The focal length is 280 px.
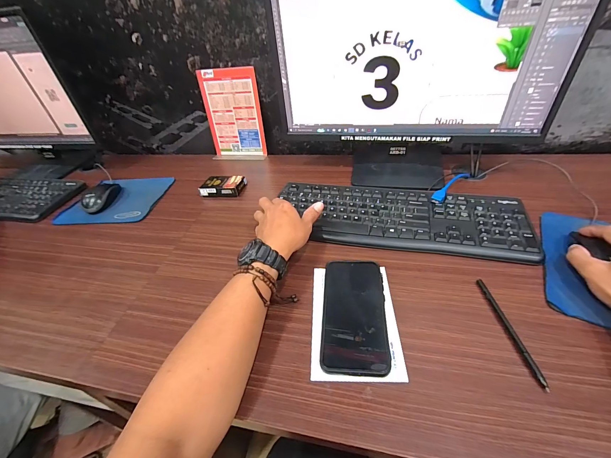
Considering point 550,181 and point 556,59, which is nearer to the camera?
point 556,59

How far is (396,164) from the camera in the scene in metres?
0.623

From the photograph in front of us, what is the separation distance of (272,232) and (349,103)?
0.329 m

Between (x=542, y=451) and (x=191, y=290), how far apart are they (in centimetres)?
44.6

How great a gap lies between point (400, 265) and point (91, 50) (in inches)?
35.92

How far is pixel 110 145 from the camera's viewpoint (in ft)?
2.916

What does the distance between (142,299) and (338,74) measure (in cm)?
52.0

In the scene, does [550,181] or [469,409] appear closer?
[469,409]

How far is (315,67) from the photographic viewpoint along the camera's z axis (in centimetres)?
53.0

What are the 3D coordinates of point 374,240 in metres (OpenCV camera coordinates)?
(0.114, 0.020, 0.458)

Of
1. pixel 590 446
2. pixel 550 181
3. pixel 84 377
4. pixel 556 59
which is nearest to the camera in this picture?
pixel 590 446

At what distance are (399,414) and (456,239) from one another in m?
0.267

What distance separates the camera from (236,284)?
338 millimetres

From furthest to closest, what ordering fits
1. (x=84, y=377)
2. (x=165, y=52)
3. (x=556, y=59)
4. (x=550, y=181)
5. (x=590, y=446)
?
(x=165, y=52) → (x=550, y=181) → (x=556, y=59) → (x=84, y=377) → (x=590, y=446)

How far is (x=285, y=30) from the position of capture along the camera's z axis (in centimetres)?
50.1

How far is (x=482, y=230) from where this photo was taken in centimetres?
43.8

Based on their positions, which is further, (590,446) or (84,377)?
(84,377)

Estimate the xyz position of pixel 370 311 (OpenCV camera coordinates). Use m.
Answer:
(0.083, 0.106, 0.357)

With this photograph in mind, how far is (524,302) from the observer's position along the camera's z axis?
0.363 m

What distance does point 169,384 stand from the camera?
0.257m

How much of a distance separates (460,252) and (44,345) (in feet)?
1.984

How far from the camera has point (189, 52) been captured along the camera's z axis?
656mm

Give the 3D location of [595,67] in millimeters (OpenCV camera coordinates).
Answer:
(556, -309, 533)
